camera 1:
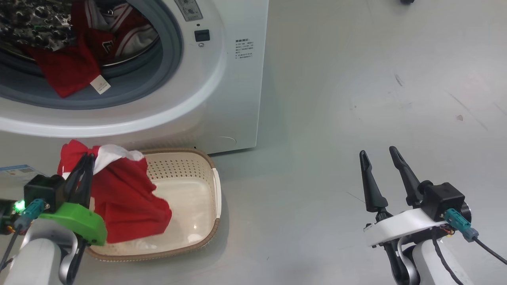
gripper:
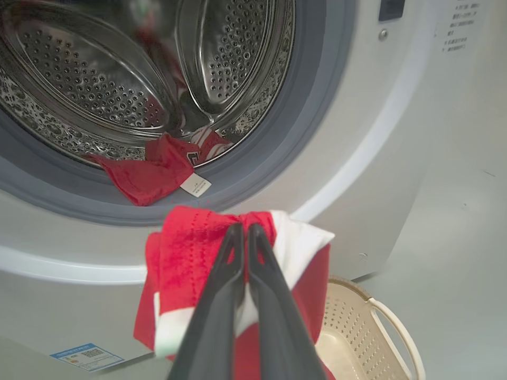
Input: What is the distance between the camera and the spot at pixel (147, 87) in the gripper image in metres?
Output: 0.458
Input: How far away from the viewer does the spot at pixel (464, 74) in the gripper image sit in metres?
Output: 0.243
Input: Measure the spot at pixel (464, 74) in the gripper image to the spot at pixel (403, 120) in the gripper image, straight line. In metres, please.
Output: 0.068
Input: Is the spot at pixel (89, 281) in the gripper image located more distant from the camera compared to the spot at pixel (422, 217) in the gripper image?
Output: No.
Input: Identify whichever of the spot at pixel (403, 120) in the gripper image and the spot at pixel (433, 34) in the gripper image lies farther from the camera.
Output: spot at pixel (403, 120) in the gripper image
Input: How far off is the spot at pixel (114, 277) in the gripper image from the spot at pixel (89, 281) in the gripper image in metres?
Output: 0.024
